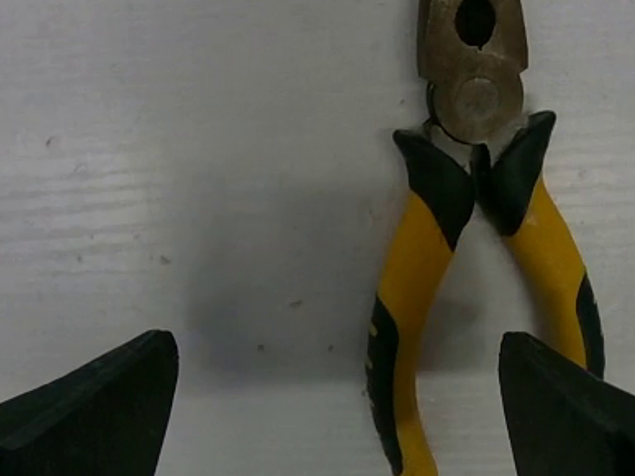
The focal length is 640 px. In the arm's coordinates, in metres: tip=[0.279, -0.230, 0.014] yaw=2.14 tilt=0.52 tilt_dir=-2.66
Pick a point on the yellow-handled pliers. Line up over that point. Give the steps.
Yellow-handled pliers: at (471, 15)
Where the gripper would land: (334, 323)
Offset right in the image ~ 0.028 m
Offset up in the image ~ 0.071 m
Image right, in the arm's axes = (cos(yaw), sin(yaw)) = (cos(2.14), sin(2.14)) = (-0.539, 0.842)
Image up, in the arm's axes = (-sin(yaw), cos(yaw)) = (-0.842, -0.539)
Move = offset right * image right + offset up * image up = 0.028 * (-0.539, 0.842) + 0.071 * (-0.842, -0.539) = (-0.075, -0.015) m
Goal = tip + move = (0.279, -0.230) + (-0.075, -0.015) = (0.204, -0.245) m
Length of the move = sqrt((-0.075)**2 + (-0.015)**2) = 0.076 m
Lined up before moving (within 0.02 m)? 0.076 >= 0.02, so no
